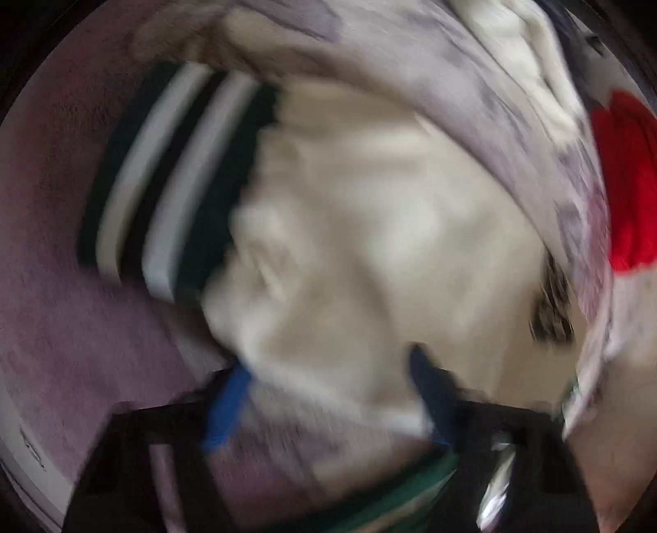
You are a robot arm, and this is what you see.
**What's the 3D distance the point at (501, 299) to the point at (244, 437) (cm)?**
21.0 cm

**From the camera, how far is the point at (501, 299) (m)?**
0.166 m

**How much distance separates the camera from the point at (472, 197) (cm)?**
15.5 cm

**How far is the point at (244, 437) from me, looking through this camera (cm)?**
12.8 cm

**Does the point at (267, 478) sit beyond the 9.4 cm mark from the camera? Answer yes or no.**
Yes

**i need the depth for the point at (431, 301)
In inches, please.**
5.6 in

